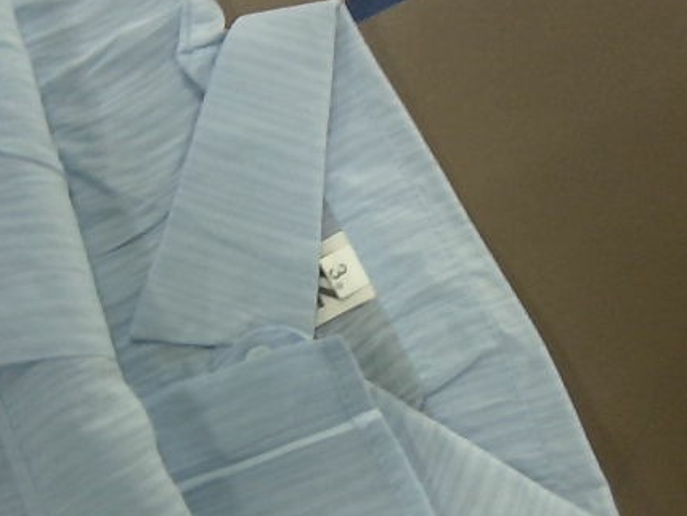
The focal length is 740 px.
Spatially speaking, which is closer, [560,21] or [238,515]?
[238,515]

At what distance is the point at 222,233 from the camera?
0.830ft

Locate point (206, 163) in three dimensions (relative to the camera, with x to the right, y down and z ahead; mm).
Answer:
(-48, -33, 256)

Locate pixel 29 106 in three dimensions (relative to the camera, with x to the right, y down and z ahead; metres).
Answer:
(-0.112, -0.054, 0.258)

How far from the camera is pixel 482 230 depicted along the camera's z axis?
254 millimetres

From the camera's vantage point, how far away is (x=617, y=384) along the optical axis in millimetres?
247

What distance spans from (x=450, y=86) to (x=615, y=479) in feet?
0.463

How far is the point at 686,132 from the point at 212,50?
16.9cm

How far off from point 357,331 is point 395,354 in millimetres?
15

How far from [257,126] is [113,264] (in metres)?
0.069

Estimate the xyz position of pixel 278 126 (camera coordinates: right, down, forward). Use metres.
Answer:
(-0.023, -0.046, 0.256)

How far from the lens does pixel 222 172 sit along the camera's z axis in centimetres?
25.5

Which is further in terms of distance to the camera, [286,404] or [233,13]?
[233,13]

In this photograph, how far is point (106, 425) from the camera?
0.243m

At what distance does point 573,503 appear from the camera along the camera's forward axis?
0.236m

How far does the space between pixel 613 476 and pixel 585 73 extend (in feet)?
0.447

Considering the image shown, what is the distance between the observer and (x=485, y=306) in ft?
0.809

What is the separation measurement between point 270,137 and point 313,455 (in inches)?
4.23

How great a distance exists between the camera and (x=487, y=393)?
24.2 cm

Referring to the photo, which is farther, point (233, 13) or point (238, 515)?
point (233, 13)

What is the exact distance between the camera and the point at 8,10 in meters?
0.265
